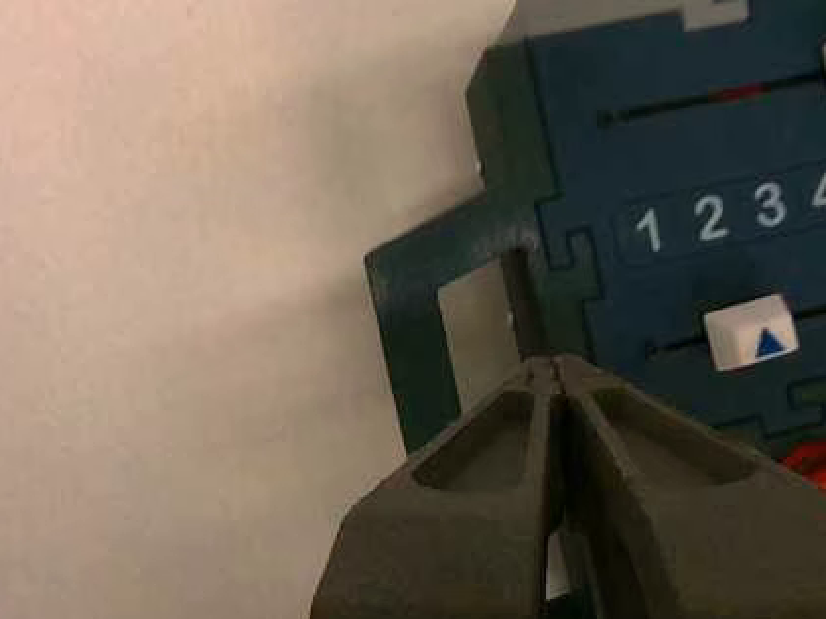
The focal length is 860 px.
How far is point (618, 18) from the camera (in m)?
0.199
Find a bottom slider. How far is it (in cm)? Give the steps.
Position in the image: (750, 332)
Endpoints: (709, 344), (795, 321)
Span in the image = sqrt((795 - 709)^2 + (344 - 321)^2) = 89 px
Physical span: about 2.0 cm
Distance from the camera = focal length * physical span / span in the image = 860 * 2.0 / 89 = 19.3 cm
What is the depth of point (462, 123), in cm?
28.3
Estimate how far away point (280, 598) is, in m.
0.283
